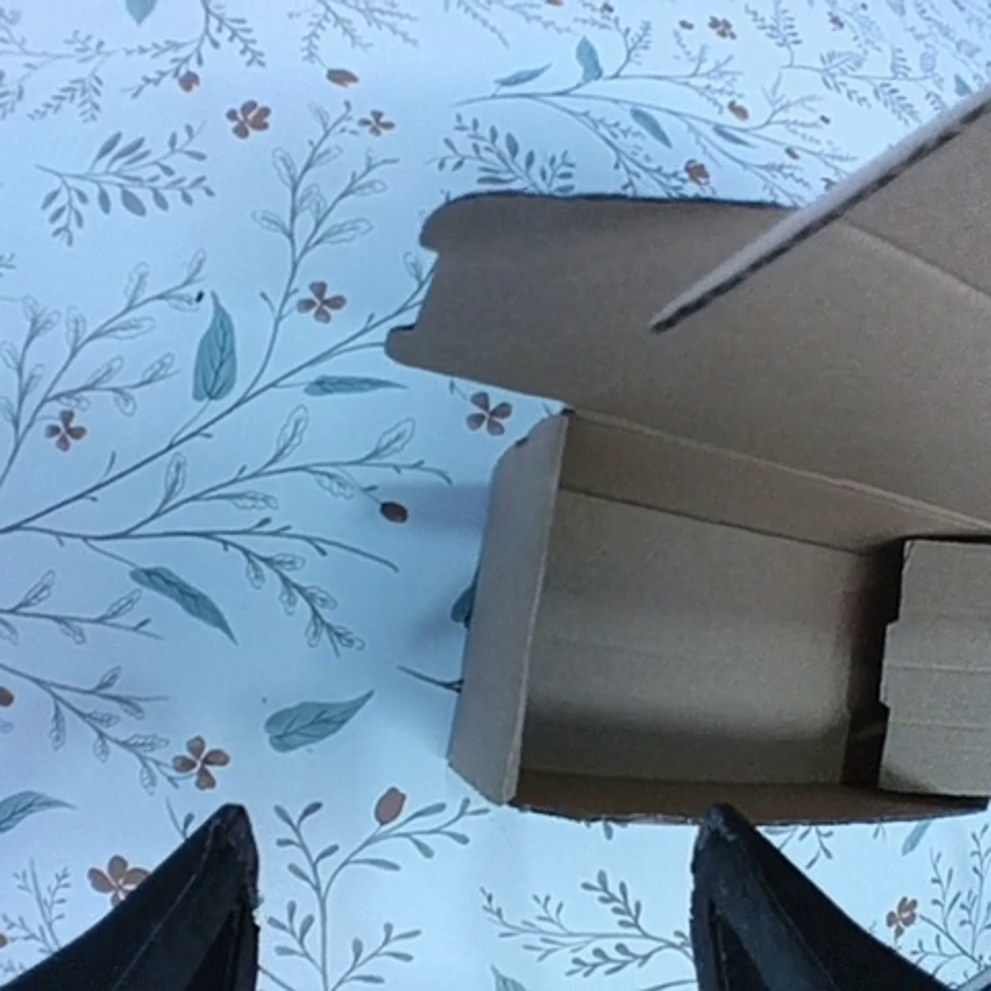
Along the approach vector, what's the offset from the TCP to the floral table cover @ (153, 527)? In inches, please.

About 4.0 in

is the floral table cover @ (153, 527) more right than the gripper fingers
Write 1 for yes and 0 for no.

0

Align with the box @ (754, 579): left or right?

Right

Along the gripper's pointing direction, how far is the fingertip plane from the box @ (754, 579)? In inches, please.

About 5.1 in

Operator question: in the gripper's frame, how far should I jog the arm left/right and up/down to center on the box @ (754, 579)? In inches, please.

Right by 3.7 in / down by 1.4 in

